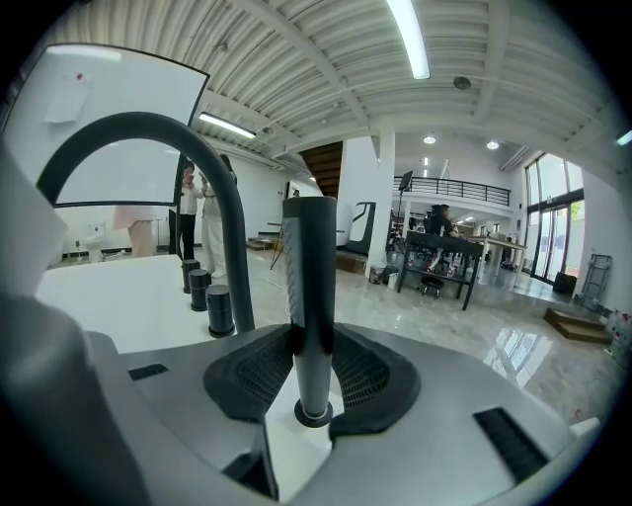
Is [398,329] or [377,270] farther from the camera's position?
[377,270]

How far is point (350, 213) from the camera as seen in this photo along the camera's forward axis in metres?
3.223

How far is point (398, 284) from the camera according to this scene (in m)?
2.070

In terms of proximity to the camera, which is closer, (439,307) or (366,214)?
(439,307)

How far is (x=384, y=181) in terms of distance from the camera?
7.303 feet

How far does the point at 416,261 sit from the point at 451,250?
0.720m

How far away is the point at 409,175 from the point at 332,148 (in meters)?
1.929

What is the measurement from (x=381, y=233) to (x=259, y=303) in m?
2.062

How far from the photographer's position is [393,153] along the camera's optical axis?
2133 mm

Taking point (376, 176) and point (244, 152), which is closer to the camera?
point (244, 152)

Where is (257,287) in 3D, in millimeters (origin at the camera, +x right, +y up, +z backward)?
(-683, -460, -1756)

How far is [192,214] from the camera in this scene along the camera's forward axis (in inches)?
68.60

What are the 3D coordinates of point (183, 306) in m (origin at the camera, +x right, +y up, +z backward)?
(-0.307, -0.135, -0.276)

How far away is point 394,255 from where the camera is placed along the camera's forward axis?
7.885 feet

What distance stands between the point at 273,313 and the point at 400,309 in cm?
137.2

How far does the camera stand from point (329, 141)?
9.431 feet

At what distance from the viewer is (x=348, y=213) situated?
10.357ft

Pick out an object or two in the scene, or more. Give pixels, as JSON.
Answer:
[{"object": "round holder", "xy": [311, 416]}]
